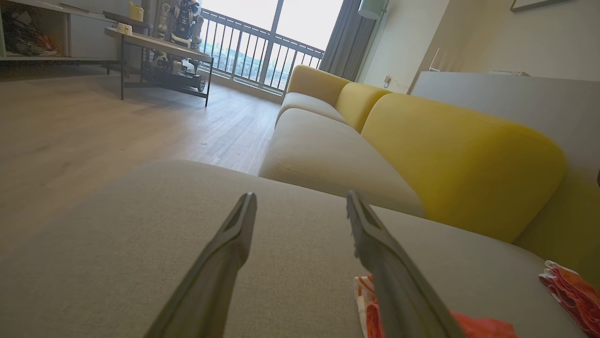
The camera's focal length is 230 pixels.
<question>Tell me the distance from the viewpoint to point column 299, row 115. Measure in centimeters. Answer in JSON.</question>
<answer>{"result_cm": 140.7}</answer>
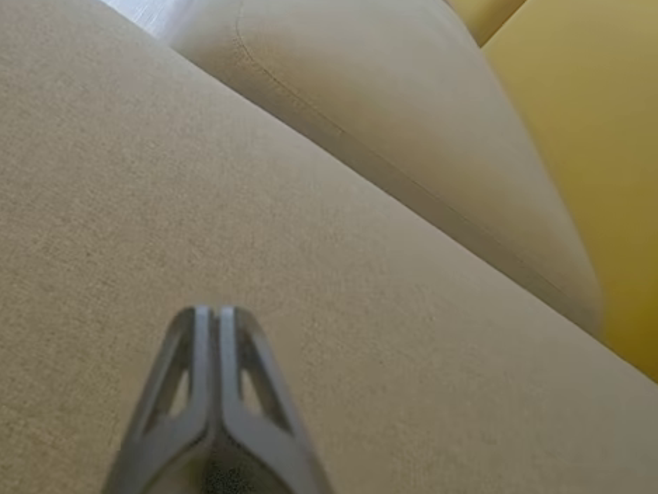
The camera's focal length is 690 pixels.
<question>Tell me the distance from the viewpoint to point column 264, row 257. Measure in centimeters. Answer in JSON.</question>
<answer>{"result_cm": 32.7}</answer>
